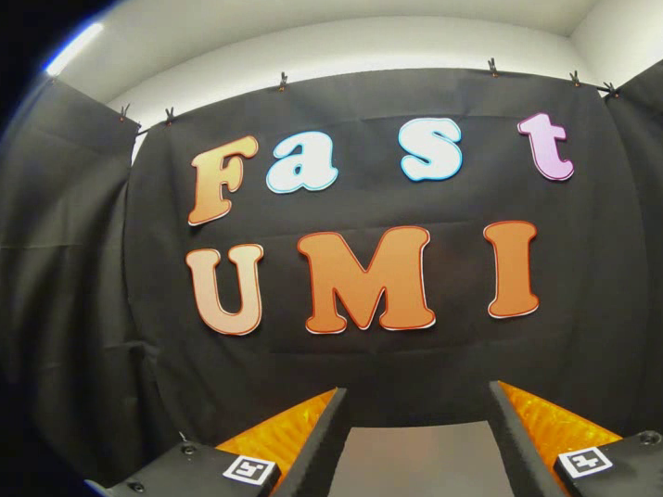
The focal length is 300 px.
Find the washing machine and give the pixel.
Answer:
(418, 489)

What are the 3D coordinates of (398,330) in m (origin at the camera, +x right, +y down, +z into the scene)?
(0.179, 0.265, 0.795)

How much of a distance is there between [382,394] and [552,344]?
0.552m

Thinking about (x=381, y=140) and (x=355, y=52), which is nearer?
(x=381, y=140)

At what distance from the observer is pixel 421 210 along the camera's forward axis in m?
0.813

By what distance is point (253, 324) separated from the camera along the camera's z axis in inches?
36.11

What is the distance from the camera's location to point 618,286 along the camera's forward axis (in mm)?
616

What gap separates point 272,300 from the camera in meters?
0.905

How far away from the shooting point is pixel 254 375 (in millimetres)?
905

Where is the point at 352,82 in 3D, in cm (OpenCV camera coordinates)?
(2.8, -71.0, 95.9)

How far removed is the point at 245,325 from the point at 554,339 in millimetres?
981

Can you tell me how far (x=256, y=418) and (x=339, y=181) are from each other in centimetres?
98.0

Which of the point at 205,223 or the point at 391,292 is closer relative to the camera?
the point at 391,292

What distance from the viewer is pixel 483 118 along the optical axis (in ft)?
2.681

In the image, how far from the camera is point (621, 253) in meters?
0.626

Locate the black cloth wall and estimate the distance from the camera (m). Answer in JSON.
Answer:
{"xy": [389, 368], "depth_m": 0.789}

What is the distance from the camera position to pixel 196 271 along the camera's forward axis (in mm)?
1005

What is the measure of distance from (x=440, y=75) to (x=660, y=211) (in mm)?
1011
